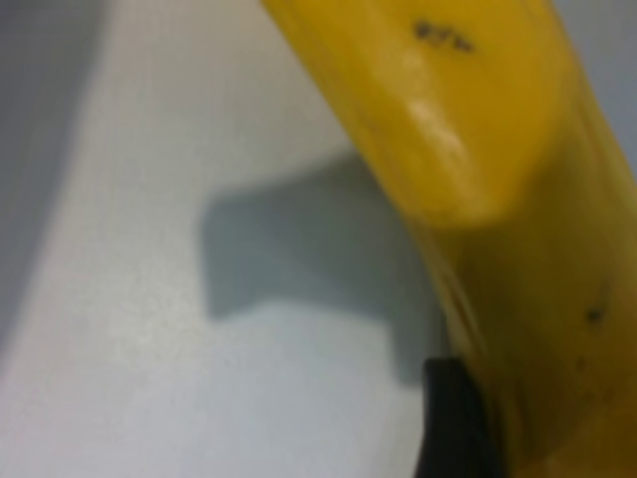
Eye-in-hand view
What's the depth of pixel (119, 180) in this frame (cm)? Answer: That's 10.9 cm.
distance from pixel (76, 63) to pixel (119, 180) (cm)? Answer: 2.5 cm or so.
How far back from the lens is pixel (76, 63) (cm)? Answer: Looks like 10.5 cm.
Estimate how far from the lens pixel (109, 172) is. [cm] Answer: Roughly 10.9 cm from the viewpoint.
